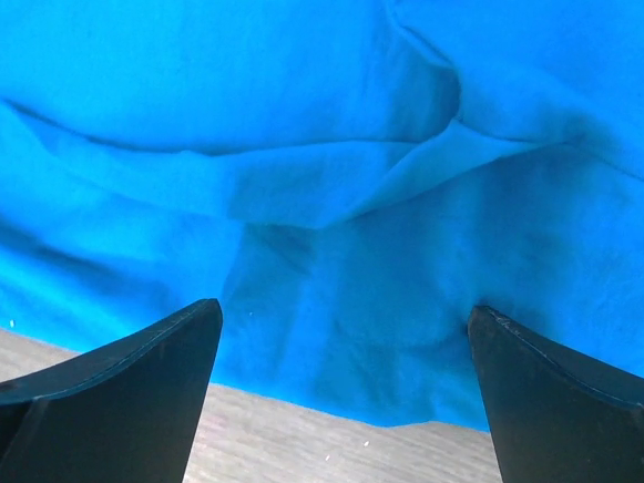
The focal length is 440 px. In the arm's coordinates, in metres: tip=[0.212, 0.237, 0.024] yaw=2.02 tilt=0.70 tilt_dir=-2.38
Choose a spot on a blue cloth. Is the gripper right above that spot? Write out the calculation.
Blue cloth: pixel (356, 171)
Where the gripper would land: (345, 313)
Gap right in the image ≈ 0.004 m
Gap up in the image ≈ 0.049 m
Image right, in the arm's axes = (cos(yaw), sin(yaw)) = (cos(2.02), sin(2.02)) = (-0.434, 0.901)
Image up, in the arm's axes = (-sin(yaw), cos(yaw)) = (-0.901, -0.434)
Move = gap right × image right + gap up × image up = 0.004 × (-0.434, 0.901) + 0.049 × (-0.901, -0.434) = (-0.046, -0.018) m
Target = tip + move = (0.212, 0.237) + (-0.046, -0.018) = (0.166, 0.219) m
Length of the move = √((-0.046)² + (-0.018)²) = 0.049 m
Lined up (within 0.02 m)? 0.049 ≥ 0.02, so no
